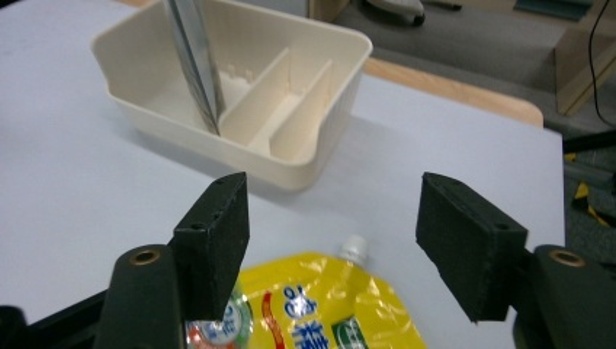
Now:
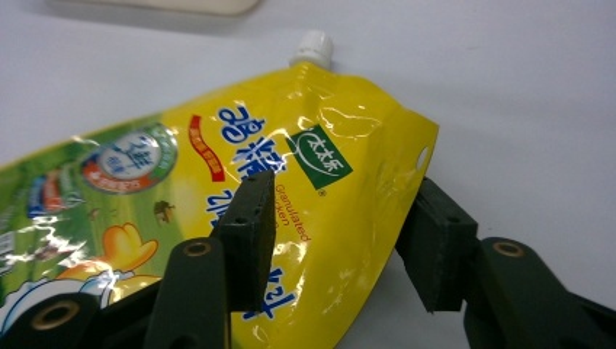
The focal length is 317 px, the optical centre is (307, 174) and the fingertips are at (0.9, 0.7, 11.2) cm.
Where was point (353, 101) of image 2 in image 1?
[379, 301]
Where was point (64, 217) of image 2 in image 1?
out of view
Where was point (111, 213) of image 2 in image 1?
out of view
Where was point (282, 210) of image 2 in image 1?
out of view
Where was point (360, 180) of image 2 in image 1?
out of view
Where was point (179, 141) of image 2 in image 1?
[254, 313]
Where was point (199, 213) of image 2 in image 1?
out of view
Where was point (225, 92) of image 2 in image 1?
[288, 268]
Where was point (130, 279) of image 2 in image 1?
out of view
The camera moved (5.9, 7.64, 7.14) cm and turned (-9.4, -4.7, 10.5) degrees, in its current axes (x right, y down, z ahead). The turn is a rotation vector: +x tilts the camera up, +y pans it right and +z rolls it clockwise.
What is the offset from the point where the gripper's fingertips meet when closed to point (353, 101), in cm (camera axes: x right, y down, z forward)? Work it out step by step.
In image 1: (379, 301)
Lens distortion: small
Without the rotation = (379, 301) rotated by (9.4, 4.7, -10.5) degrees = (420, 230)
Shift in y = 230 - 101 = 129 px
Pixels from centre = 230 - 174 = 56 px
Depth = (focal length * move down - pixels from centre * move ahead) / shift = (317 * 7.64 - 56 * 7.14) / 129 = (2421.88 - 399.84) / 129 = 2022.04 / 129 = 15.7 cm
Right of the camera = (x - centre x) * depth / focal length = (353 - 307) * 15.7 / 317 = 2.3 cm
Down from the camera = (y - centre y) * depth / focal length = (101 - 174) * 15.7 / 317 = -3.6 cm
From the fingertips = (right, down, depth) - fingertips = (2.3, -3.6, 15.7) - (0.9, 0.7, 11.2) = (1.4, -4.3, 4.5) cm
Between the fingers? no
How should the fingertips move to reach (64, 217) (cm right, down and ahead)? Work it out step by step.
In image 1: out of view, so can't triangulate
Depth by eye: about 13.4 cm
Right of the camera: about -10.4 cm
Down from the camera: about 1.9 cm
From the fingertips = (right, down, depth) - fingertips = (-10.4, 1.9, 13.4) - (0.9, 0.7, 11.2) = (-11.3, 1.2, 2.2) cm
Between the fingers? no
